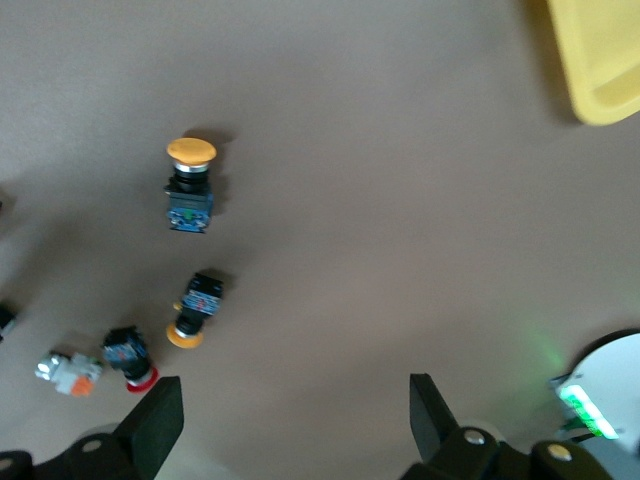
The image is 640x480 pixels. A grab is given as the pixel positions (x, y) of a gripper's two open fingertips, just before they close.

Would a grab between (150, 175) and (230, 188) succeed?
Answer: Yes

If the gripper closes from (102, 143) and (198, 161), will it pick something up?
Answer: No

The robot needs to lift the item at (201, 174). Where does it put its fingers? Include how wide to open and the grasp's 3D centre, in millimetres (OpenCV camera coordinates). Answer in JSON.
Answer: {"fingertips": [[155, 175], [225, 186]], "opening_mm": 61, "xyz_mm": [-119, -55, 351]}

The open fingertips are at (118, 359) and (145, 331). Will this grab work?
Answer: Yes

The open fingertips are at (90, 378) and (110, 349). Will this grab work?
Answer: No

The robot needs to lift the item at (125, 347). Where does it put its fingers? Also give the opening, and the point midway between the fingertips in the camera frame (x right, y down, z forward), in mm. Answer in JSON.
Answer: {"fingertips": [[100, 339], [145, 329]], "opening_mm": 55, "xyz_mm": [-230, 107, 443]}

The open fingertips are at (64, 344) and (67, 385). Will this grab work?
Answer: Yes

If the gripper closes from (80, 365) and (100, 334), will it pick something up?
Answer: No

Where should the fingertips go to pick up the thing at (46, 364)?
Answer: [[30, 371], [109, 374]]

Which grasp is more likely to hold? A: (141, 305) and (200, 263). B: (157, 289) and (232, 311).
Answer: B

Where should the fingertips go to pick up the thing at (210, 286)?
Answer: [[167, 296], [219, 312]]

